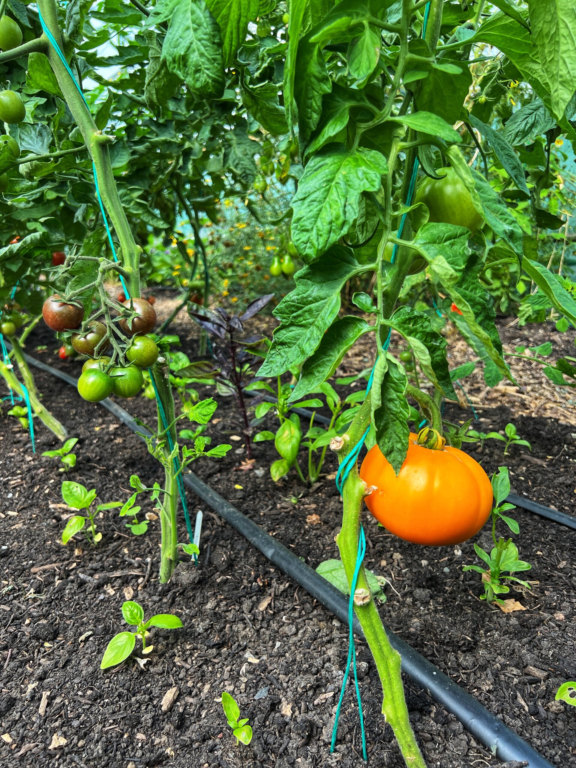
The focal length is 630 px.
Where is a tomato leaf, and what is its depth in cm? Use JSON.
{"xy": [309, 310], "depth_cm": 45.1}
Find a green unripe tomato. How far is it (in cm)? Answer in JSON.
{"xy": [448, 200], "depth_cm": 47.5}
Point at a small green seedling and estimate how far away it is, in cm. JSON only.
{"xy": [501, 547], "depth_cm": 66.5}
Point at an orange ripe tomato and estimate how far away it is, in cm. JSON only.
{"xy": [428, 494], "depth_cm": 48.3}
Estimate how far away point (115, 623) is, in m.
0.705
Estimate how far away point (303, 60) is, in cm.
40.4
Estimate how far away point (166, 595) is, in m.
0.738
